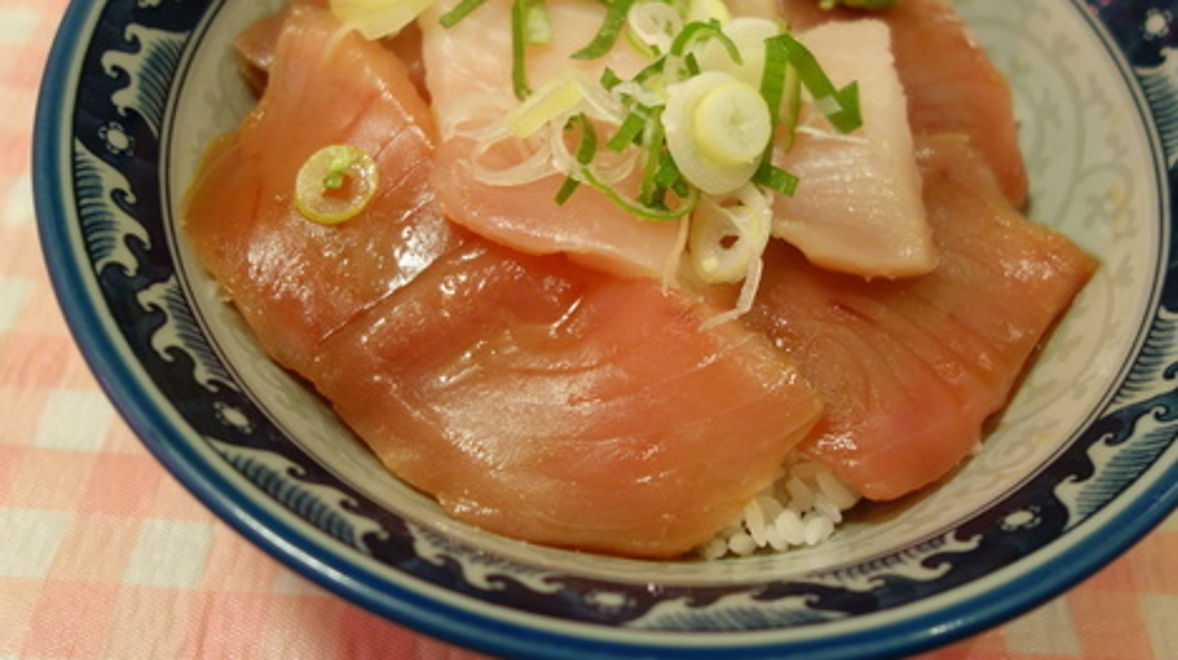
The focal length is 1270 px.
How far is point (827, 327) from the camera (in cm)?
20.0
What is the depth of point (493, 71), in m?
0.213
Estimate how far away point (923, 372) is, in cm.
19.6
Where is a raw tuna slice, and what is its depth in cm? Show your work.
Pixel: (483, 332)
Endpoints: (217, 146), (734, 513)
Size in pixels = √((734 − 217)² + (513 − 146)²) = 634 px
Real size ≈ 9.4 cm
Distance = focal length × real size / size in pixels = 1270 × 9.4 / 634 = 18.8 cm
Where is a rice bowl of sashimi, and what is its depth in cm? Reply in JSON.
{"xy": [666, 204], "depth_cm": 19.8}
